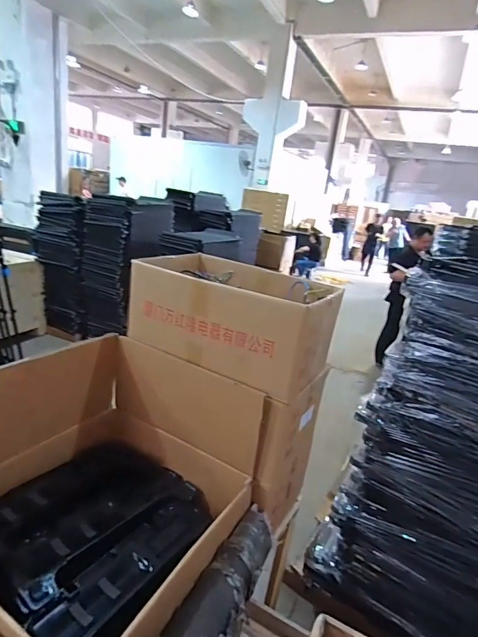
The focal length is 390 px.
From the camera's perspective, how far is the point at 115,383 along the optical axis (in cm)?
124.5

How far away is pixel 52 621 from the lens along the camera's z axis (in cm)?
75.8

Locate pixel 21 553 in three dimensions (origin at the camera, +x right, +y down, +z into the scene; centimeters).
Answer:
(-45.2, 49.0, 80.9)

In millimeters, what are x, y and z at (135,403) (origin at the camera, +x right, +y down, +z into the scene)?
(-335, 274, 1255)

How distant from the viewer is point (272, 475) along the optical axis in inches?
41.57

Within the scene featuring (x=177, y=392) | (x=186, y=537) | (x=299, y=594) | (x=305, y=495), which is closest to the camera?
(x=186, y=537)

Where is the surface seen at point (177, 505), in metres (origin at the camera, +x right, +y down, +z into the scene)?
(-0.165, 0.504, 1.048)

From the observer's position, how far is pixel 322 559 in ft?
5.470

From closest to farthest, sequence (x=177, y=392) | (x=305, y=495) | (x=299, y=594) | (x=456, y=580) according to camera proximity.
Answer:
(x=177, y=392), (x=456, y=580), (x=299, y=594), (x=305, y=495)

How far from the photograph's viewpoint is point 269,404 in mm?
977

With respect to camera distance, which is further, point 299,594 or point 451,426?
point 299,594

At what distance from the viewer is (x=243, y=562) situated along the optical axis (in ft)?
2.940

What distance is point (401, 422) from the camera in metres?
1.323

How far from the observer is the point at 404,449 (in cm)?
133.7

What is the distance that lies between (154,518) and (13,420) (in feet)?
1.433

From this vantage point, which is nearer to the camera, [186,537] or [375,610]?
[186,537]

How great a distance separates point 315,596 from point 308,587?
4.2 centimetres

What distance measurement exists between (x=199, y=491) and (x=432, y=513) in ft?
2.723

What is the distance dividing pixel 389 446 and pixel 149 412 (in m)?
0.832

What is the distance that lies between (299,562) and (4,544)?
53.39 inches

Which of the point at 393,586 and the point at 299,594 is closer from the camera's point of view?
the point at 393,586

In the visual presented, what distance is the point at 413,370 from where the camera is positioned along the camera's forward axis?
130.1 cm

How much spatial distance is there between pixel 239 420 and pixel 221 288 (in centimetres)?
35.4
